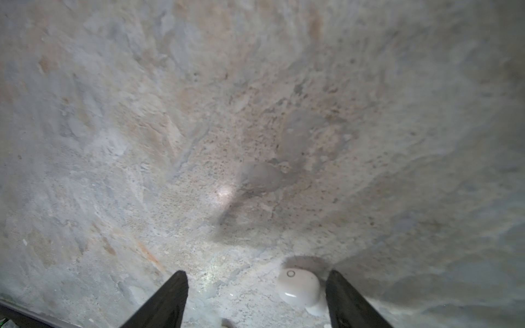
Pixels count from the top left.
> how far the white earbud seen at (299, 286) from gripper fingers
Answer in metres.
Measured at the fingertips, my distance to the white earbud seen at (299, 286) is 0.025 m.
